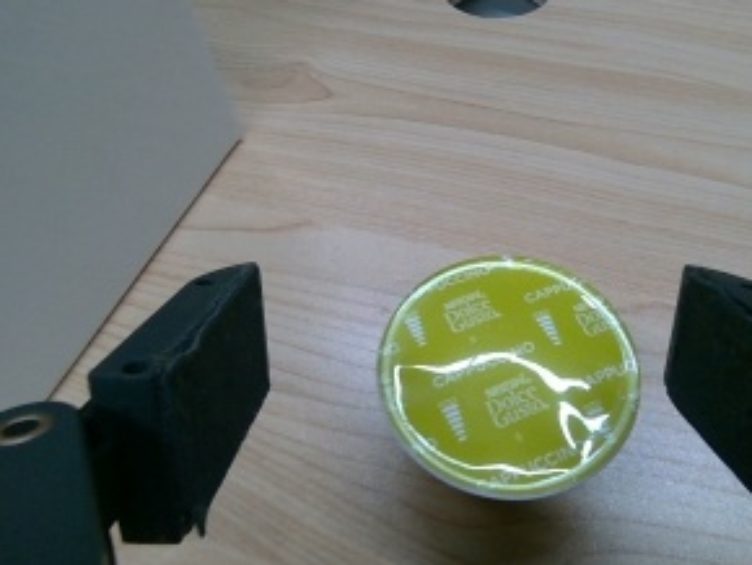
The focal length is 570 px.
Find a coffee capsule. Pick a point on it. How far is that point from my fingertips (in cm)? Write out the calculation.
Where the fingertips would meet: at (466, 312), depth ≈ 11.2 cm
Coffee capsule: at (506, 374), depth ≈ 11.3 cm
Forward = object depth - fingertip depth = 11.3 - 11.2 = 0.1 cm
Right of the fingertips ≈ 0.8 cm
Down from the fingertips ≈ 1.3 cm
Straight-line distance = √(forward² + right² + down²) = √(0.1² + 0.8² + 1.3²) = 1.5 cm
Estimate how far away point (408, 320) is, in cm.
12.2
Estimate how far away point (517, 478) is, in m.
0.10
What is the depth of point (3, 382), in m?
0.14
